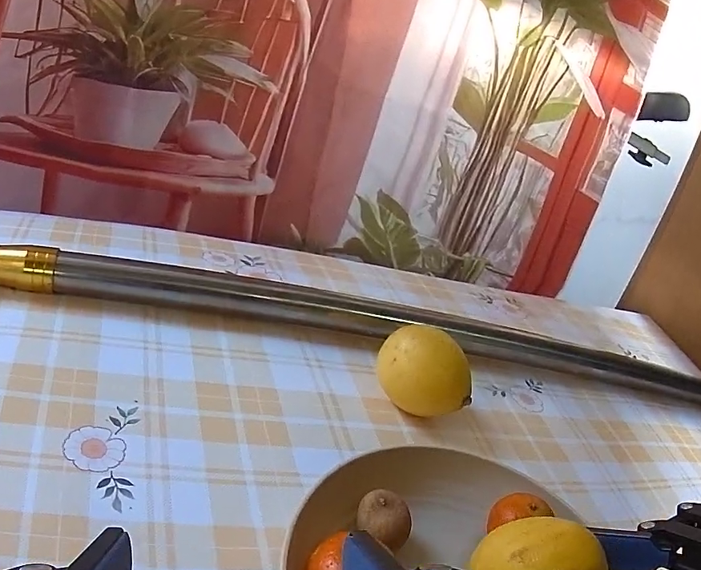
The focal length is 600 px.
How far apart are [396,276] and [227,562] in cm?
38.0

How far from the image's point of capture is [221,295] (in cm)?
39.4

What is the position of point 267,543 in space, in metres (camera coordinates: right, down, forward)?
(-0.035, 0.116, 0.252)

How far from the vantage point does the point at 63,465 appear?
0.247m

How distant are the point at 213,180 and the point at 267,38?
0.686ft

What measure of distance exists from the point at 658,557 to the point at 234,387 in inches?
9.73

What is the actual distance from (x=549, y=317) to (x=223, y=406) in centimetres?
42.5

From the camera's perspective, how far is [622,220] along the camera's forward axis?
1323mm

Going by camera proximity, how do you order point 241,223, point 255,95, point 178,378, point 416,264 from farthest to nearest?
point 416,264
point 241,223
point 255,95
point 178,378

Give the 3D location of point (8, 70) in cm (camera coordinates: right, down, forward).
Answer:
(-42.0, -30.1, 65.5)

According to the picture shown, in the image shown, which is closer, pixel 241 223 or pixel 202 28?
pixel 202 28

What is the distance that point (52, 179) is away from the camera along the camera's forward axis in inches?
29.27

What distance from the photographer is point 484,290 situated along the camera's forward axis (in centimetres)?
63.2

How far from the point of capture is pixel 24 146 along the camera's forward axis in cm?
71.0

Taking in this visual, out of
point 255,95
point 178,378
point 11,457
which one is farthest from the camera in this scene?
point 255,95

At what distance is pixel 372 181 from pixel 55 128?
43.8cm

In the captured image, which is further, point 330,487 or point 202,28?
point 202,28

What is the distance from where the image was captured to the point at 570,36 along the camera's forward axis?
77.9cm

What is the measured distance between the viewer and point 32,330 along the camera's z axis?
323 mm

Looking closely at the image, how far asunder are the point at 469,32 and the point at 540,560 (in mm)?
719

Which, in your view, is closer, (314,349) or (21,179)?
(314,349)

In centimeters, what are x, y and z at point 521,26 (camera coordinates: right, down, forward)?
(25.0, -36.4, 76.3)

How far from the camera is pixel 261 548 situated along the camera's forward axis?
9.76 inches
